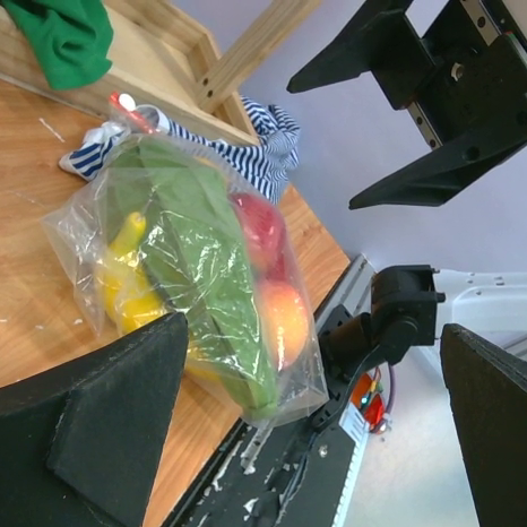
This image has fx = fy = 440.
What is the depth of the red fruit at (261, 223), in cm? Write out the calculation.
Actual span ≈ 6.5 cm
Edge pixels: (252, 195), (274, 264)
Apparent span = √((274 − 252)² + (264 − 195)²) = 72 px
Depth = focal length × actual span ÷ apparent span = 440 × 6.5 ÷ 72 = 39.7 cm
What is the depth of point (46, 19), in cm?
34.2
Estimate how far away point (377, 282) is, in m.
0.49
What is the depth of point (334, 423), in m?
0.46
